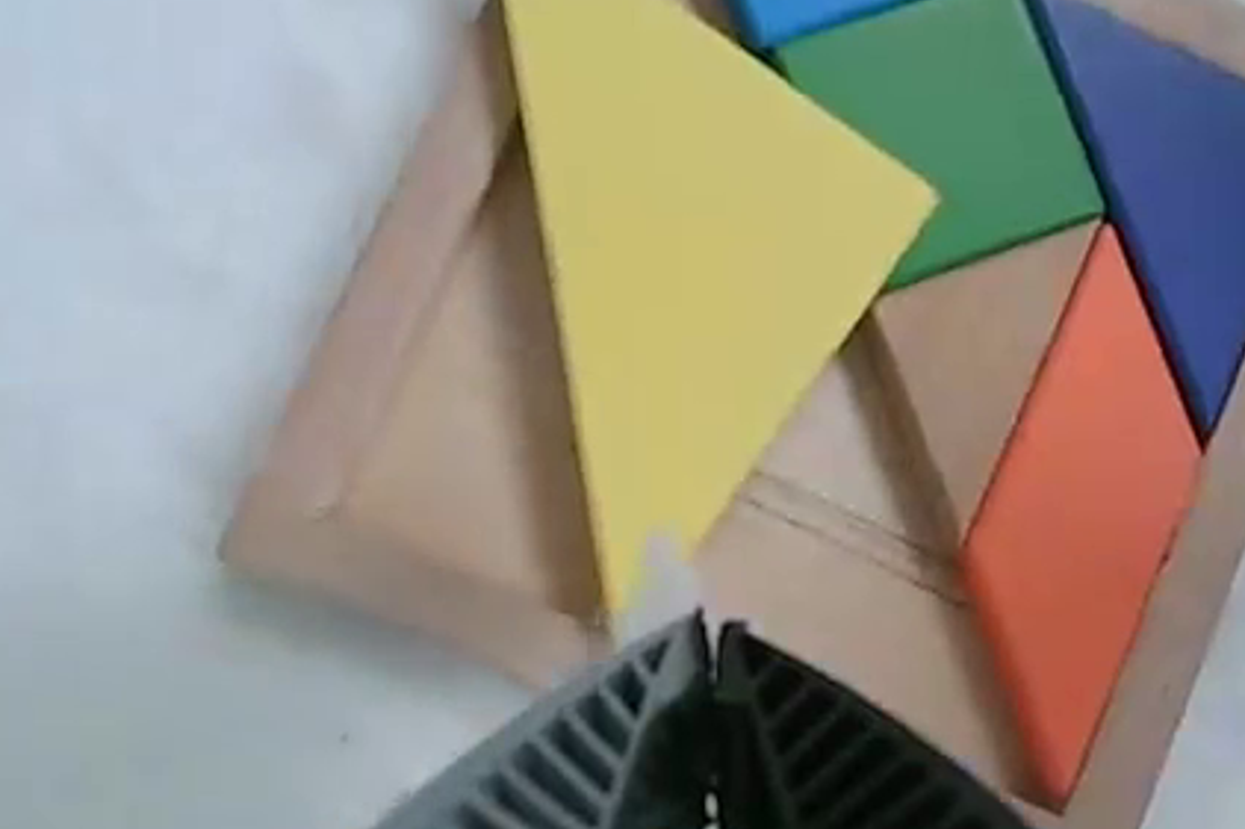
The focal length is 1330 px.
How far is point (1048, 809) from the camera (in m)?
0.170
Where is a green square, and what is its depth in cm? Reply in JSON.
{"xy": [954, 116], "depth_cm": 17.4}
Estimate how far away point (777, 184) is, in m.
0.166
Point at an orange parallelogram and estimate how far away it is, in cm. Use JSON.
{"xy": [1084, 517], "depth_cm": 17.1}
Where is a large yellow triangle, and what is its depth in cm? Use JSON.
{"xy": [682, 246], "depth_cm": 16.3}
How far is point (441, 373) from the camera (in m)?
0.168
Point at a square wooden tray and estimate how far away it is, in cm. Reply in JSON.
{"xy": [435, 438], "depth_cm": 16.5}
